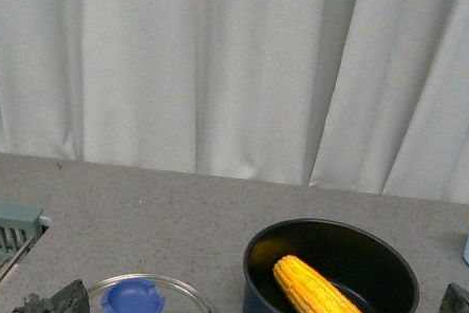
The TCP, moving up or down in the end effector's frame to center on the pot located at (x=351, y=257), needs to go 210 mm down.
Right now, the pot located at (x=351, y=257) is 402 mm from the gripper tips.
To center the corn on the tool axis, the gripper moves 82 mm to the right and 204 mm down.
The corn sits 404 mm from the camera.
